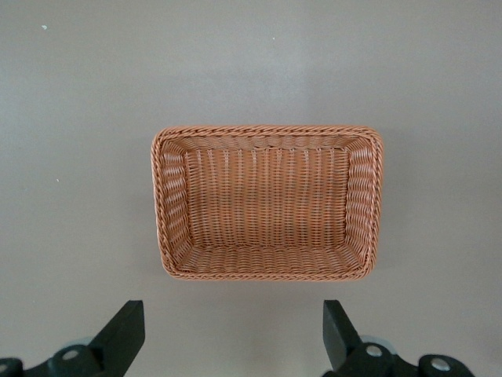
Point the gripper at the brown basket located at (266, 130): going by the camera picture, up or down? Tell me briefly.
Looks like up.
Along the gripper's pointing direction, would the brown basket located at (266, 130) lie beyond a 200 mm advance? Return a boolean.
true
Align with the brown basket located at (266, 130): left or right? Tell me briefly.
Right, I think.
